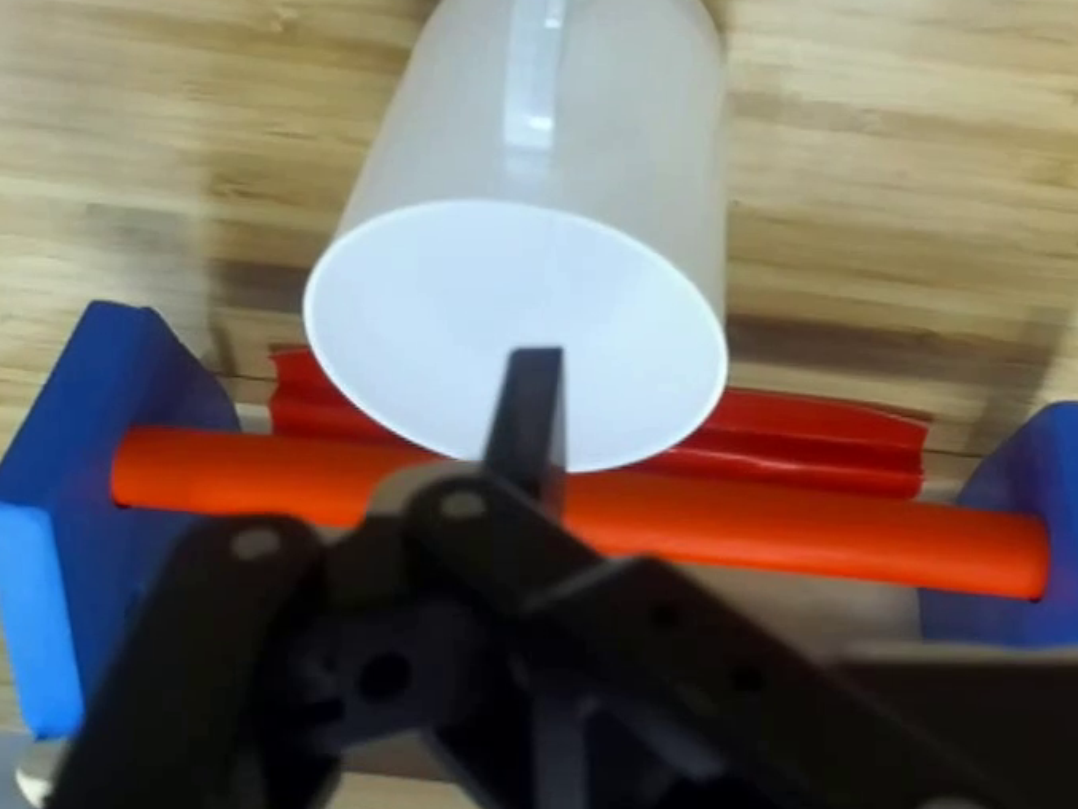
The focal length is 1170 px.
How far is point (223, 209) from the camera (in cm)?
31.2
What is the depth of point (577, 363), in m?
0.210
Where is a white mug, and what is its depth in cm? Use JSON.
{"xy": [534, 225], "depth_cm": 18.4}
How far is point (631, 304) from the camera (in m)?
0.198
